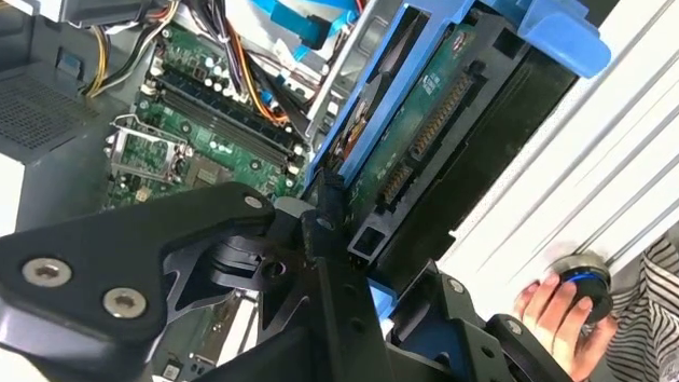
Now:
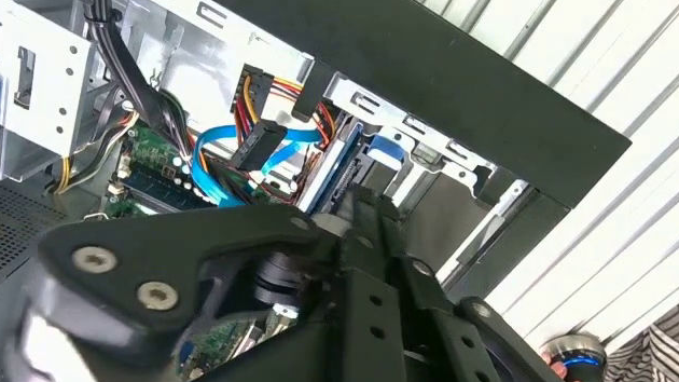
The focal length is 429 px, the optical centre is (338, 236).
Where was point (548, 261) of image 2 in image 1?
[556, 176]
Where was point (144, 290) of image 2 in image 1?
on the gripper
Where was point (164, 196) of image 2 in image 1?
[195, 95]
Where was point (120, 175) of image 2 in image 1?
[154, 73]
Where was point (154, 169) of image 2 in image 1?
[185, 73]
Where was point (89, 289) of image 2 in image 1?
on the gripper
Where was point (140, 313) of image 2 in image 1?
on the gripper
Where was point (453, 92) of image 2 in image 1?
out of view
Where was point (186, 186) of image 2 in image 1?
[216, 87]
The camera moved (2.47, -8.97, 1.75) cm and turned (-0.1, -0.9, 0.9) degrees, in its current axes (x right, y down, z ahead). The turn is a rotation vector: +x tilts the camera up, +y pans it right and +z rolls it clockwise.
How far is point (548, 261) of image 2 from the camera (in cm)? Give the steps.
In image 1: (556, 176)
Lens distortion: small
Corrected for the turn = (556, 176) rotated by (0.1, 0.9, -0.9) degrees = (564, 171)
Parallax in y = 171 - 261 = -90 px
Pixels from centre = 171 - 236 = -65 px
Depth = (focal length · move down - pixels from centre · move ahead) / parallax = (429 · (-8.97) - (-65) · 1.75) / (-90) = (-3848.13 - (-113.75)) / (-90) = -3734.38 / (-90) = 41.5 cm
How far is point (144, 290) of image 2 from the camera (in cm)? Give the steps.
In image 1: it moves with the camera, so can't triangulate
Depth ≈ 7.2 cm
